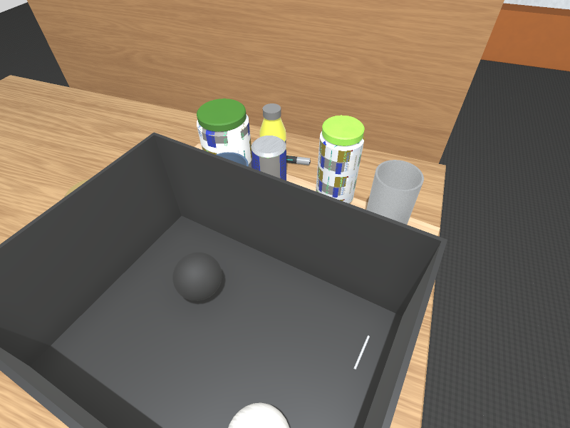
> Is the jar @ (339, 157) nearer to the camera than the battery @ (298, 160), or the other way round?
Closer: the jar
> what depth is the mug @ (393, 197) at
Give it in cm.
Estimated at 50.6 cm.
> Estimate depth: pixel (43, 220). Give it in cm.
That's 38.6 cm.
